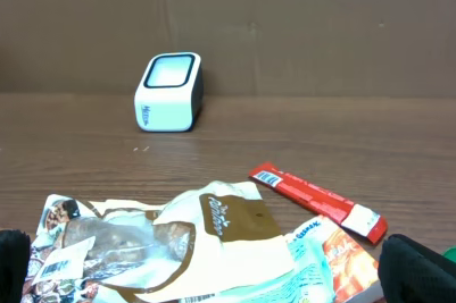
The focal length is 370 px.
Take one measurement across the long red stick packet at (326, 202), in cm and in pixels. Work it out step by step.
Physical size ≈ 15.4 cm
Opposite edges: (259, 167), (384, 233)
Apparent size = √((384 - 259)² + (233 - 167)²) = 141 px
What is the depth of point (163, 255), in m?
0.304
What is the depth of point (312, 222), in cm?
32.0
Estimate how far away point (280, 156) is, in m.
0.474
